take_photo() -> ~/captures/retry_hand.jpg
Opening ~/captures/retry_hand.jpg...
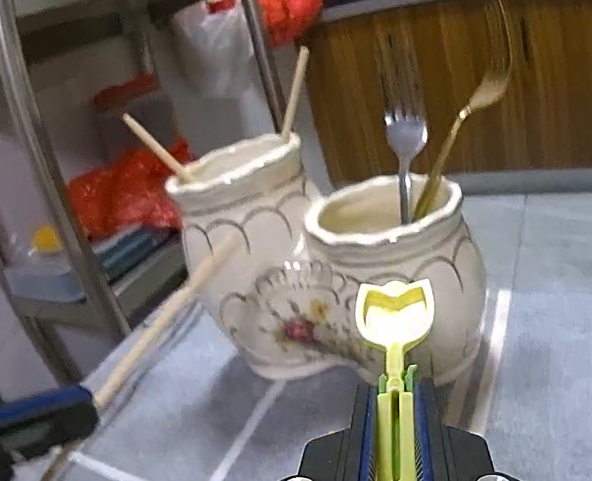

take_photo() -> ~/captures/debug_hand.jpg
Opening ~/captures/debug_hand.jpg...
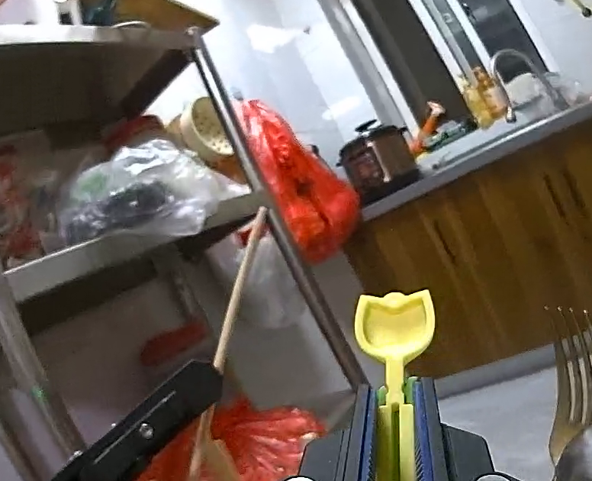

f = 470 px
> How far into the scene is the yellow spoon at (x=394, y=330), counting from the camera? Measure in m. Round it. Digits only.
0.14
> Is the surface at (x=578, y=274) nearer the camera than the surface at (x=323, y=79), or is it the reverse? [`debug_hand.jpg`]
surface at (x=578, y=274)
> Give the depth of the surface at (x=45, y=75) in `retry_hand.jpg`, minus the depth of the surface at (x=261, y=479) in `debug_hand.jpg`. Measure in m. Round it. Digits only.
0.26
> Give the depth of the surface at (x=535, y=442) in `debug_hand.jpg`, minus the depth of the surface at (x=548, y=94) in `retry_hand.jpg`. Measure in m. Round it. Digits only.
-0.27
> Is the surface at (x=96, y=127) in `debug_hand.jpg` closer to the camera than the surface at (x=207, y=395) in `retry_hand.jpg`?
No
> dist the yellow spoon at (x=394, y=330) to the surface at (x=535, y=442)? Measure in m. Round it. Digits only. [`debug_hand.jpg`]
1.26
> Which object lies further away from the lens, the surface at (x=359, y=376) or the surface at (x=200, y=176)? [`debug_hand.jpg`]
surface at (x=359, y=376)
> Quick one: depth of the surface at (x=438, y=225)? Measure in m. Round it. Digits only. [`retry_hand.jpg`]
0.21
